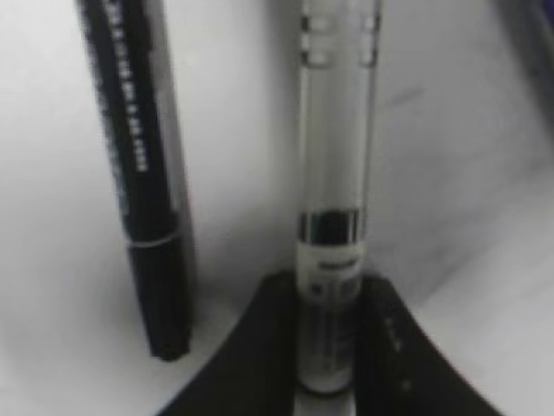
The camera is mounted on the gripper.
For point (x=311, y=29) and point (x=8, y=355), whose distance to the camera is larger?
point (x=8, y=355)
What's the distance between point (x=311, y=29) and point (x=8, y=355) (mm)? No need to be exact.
about 87 millimeters
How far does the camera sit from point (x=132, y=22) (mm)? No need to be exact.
about 87 millimeters
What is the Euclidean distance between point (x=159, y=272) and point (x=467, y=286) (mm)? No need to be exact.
about 60 millimeters
